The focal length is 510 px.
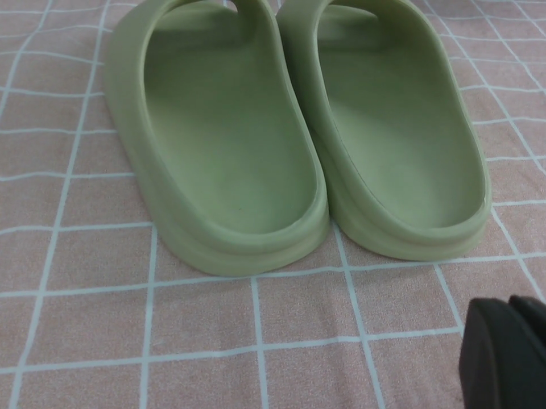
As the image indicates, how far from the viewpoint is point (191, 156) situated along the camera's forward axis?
286 millimetres

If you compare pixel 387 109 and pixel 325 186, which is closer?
pixel 325 186

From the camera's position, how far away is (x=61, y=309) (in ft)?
0.776

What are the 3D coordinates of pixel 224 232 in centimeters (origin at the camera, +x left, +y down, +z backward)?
(2.2, 1.2, -23.3)

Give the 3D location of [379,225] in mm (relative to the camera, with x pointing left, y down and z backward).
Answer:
(-52, 10, -250)

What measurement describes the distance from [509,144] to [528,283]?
0.386ft

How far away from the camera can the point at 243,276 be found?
0.818 ft

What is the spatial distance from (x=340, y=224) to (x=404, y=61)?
0.127m

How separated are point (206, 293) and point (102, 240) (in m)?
0.062

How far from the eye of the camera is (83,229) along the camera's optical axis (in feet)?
0.884

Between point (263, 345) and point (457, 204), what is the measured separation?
0.411 ft

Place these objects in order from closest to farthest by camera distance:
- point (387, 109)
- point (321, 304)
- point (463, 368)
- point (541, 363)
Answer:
point (541, 363), point (463, 368), point (321, 304), point (387, 109)

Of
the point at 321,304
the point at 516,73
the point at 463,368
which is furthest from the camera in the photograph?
the point at 516,73

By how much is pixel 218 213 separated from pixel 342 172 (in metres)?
0.067

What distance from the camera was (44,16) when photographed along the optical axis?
16.46 inches

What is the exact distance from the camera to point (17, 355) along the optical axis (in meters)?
0.221

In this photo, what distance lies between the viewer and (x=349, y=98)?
1.091 feet

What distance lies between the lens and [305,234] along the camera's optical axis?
0.240m

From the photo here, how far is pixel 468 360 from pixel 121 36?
0.889ft

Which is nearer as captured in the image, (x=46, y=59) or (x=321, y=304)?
(x=321, y=304)

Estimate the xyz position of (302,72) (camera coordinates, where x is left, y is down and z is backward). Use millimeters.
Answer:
(-17, -76, -297)

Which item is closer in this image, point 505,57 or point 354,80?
point 354,80

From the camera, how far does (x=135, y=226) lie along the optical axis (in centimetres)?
27.3
